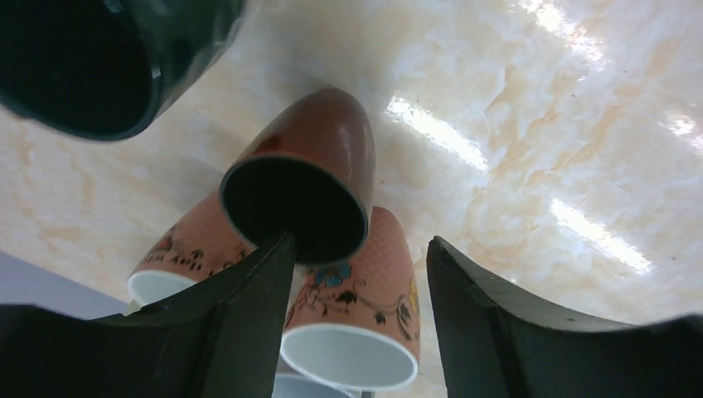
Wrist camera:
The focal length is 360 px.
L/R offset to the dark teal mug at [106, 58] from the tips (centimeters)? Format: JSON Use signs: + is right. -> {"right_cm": -12.1}
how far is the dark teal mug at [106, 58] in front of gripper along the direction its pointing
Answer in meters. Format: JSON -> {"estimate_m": 0.080}
